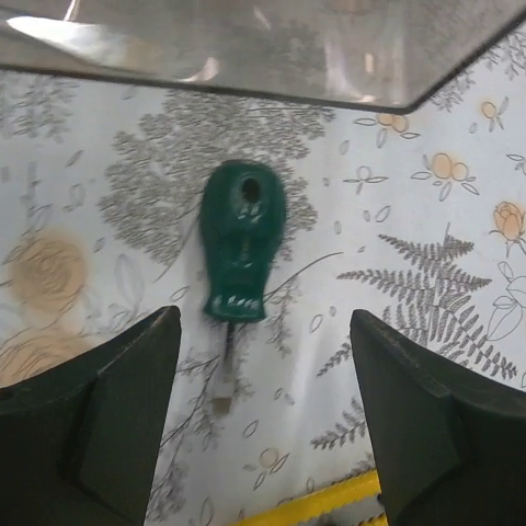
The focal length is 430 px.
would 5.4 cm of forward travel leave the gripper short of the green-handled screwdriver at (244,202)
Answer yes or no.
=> No
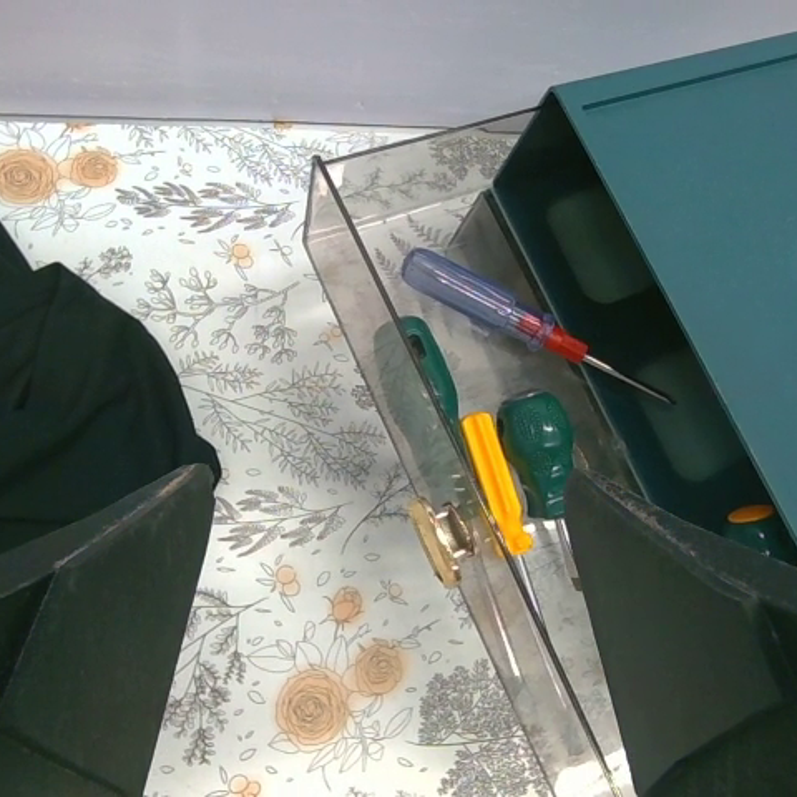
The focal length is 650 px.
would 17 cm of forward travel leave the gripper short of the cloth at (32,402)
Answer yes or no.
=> No
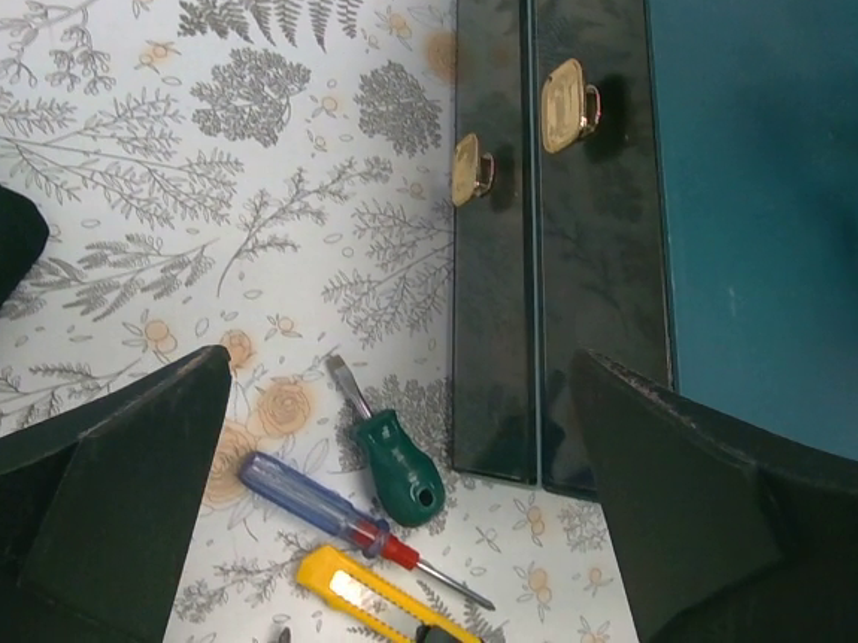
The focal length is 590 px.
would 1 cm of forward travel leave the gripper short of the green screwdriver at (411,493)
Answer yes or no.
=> Yes
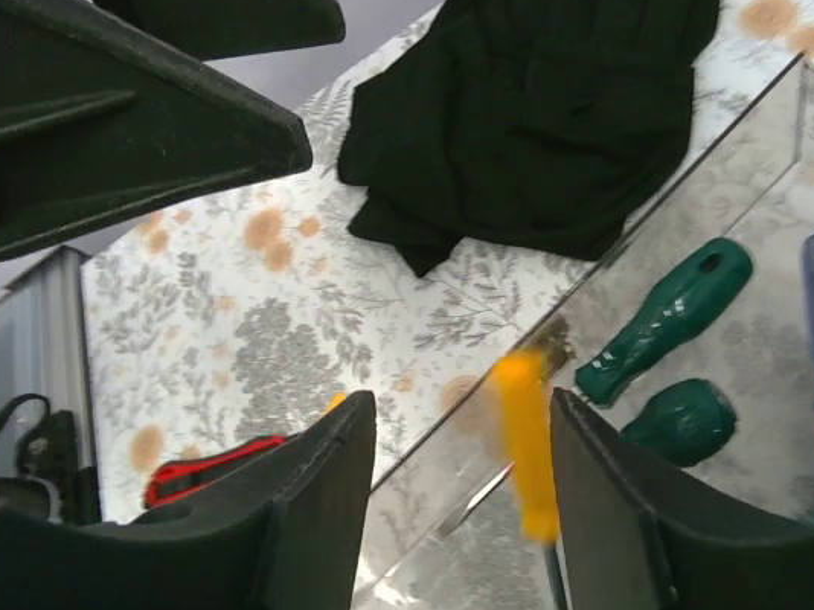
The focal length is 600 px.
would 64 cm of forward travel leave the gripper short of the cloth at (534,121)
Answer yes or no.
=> No
